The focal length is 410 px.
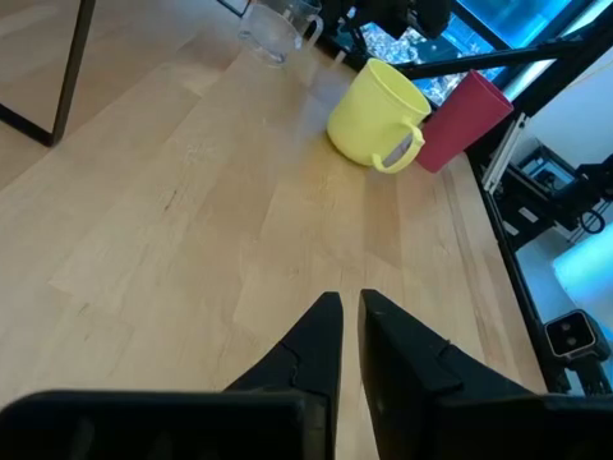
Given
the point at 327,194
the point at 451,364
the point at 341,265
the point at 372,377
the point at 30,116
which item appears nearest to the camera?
the point at 451,364

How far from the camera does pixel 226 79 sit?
456mm

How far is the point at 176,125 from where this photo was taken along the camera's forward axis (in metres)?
0.352

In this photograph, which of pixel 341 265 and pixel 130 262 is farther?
pixel 341 265

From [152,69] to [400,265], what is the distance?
304 millimetres

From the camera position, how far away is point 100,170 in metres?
0.273

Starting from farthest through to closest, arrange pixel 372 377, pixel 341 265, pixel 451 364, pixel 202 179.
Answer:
pixel 341 265, pixel 202 179, pixel 372 377, pixel 451 364

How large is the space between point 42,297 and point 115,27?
11.90 inches

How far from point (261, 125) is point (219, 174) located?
116mm

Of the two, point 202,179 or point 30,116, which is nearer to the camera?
point 30,116

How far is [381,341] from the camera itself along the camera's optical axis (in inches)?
3.16

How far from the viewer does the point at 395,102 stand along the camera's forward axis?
0.428m

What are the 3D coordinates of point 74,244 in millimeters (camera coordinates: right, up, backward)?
(-130, -8, -229)

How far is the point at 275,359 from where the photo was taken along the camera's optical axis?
0.067 meters

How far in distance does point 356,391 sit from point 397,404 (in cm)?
22.3

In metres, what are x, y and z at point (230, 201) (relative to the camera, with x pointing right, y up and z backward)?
(-0.061, 0.023, -0.330)

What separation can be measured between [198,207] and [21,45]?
0.180m

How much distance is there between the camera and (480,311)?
0.455 meters

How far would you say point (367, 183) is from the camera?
0.497 metres

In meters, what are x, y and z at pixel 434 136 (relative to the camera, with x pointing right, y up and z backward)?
(0.186, 0.136, -0.602)

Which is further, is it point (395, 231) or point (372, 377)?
point (395, 231)

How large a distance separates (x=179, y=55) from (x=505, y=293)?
0.477 meters

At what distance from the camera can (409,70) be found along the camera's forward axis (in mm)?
746
